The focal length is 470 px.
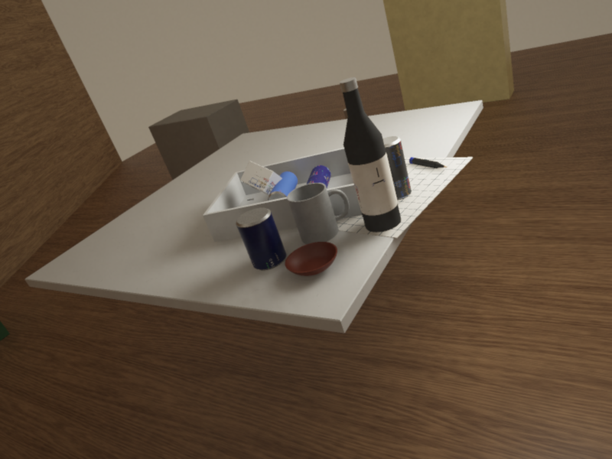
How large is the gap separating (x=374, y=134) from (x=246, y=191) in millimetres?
569

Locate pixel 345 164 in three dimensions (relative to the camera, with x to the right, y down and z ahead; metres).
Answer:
(0.105, -0.175, 1.259)

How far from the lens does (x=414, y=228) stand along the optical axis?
7.653ft

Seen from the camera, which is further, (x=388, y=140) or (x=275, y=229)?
(x=388, y=140)

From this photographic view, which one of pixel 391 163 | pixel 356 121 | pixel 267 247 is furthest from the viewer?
pixel 391 163

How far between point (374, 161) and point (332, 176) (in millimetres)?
404

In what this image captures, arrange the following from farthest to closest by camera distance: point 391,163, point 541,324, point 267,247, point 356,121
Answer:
point 541,324, point 391,163, point 267,247, point 356,121

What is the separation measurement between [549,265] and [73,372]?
80.94 inches

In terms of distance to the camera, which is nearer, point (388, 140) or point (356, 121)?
point (356, 121)

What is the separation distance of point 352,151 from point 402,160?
18.1cm

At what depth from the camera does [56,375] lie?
2.12m

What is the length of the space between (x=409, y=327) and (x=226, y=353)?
0.74 meters

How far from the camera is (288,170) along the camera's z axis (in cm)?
129.8

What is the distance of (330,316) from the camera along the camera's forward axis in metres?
0.77

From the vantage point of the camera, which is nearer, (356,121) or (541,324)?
(356,121)

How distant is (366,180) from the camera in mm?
902

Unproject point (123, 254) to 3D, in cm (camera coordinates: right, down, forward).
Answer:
(-48.6, 6.6, 125.5)

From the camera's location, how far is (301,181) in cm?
130.8

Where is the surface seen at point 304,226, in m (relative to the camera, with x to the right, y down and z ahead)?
(-0.002, -0.006, 0.973)

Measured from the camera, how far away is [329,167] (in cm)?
127.3

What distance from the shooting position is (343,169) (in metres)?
1.27

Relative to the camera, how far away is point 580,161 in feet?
7.96

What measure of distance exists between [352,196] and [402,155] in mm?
137
